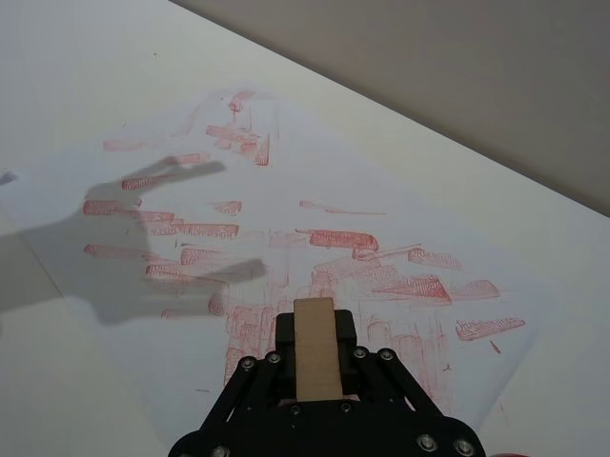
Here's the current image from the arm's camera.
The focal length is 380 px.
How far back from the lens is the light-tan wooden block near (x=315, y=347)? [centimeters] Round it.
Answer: About 15 centimeters.
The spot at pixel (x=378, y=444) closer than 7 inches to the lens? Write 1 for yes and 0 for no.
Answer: 1
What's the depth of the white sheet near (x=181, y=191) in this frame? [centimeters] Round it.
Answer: About 24 centimeters.
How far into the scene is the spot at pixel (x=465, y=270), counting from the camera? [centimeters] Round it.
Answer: About 23 centimeters.
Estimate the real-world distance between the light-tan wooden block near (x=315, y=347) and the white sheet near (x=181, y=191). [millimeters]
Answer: About 146 millimeters.
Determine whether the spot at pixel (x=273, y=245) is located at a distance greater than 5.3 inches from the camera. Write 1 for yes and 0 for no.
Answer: 1
